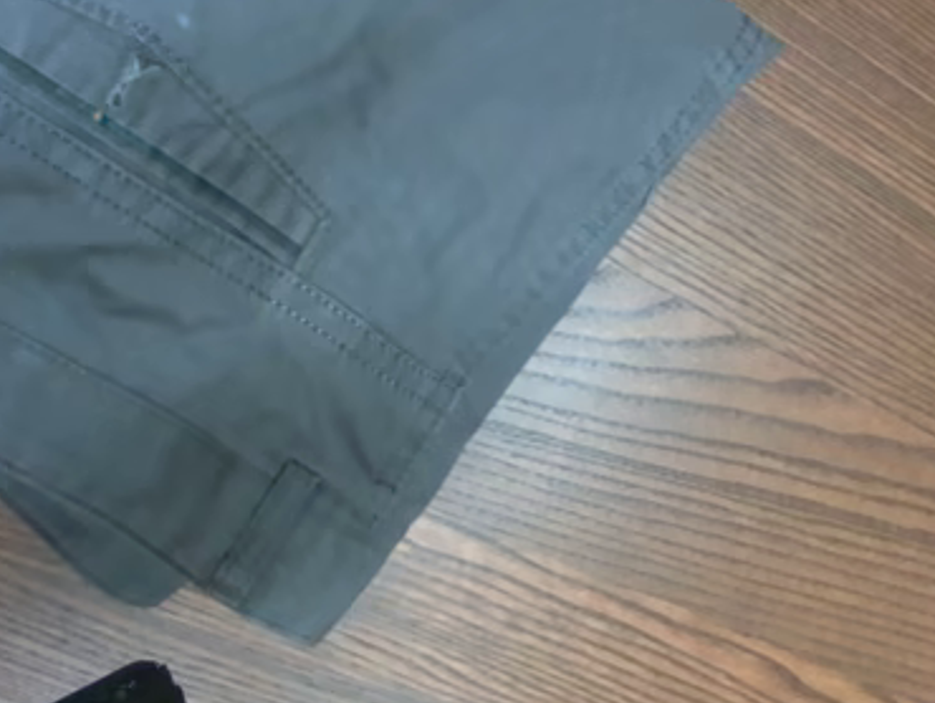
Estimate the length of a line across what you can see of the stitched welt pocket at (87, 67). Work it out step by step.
Physical size ~ 3.6 cm
Opposite edges: (42, 128), (124, 18)
Size in the image = sqrt((124 - 42)**2 + (128 - 18)**2) = 137 px
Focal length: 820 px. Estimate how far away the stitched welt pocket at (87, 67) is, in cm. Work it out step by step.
Depth = focal length * physical size / size in the image = 820 * 3.6 / 137 = 21.5 cm
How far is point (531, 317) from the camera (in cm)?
26.0
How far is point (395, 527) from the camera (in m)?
0.264
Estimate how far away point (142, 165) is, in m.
0.225
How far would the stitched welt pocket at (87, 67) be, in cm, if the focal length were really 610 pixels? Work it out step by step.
Depth = focal length * physical size / size in the image = 610 * 3.6 / 137 = 16.0 cm
